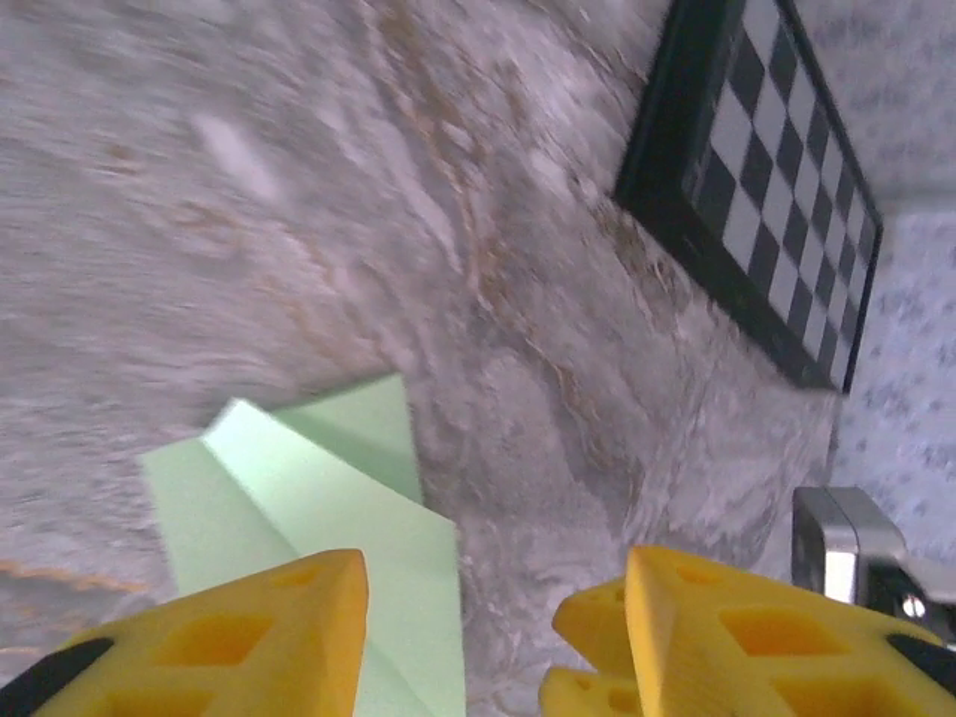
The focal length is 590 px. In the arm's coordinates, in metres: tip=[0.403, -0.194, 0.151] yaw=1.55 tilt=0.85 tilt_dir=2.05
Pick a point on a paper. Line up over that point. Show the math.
Paper: pixel (254, 496)
Spot straight below the gripper: (206, 447)
Gap right in the picture: about 0.014 m
Gap up in the picture: about -0.019 m
Picture right, in the arm's axes = (cos(yaw), sin(yaw)) = (cos(1.55), sin(1.55)) = (0.021, 1.000)
Picture up, in the arm's axes = (-sin(yaw), cos(yaw)) = (-1.000, 0.021)
Move = gap right * picture right + gap up * picture up = 0.014 * (0.021, 1.000) + (-0.019) * (-1.000, 0.021) = (0.019, 0.014) m
Target = tip + move = (0.403, -0.194) + (0.019, 0.014) = (0.422, -0.180) m
Length of the move = sqrt(0.019^2 + 0.014^2) = 0.024 m
Lined up before moving (within 0.02 m)? 0.024 >= 0.02, so no
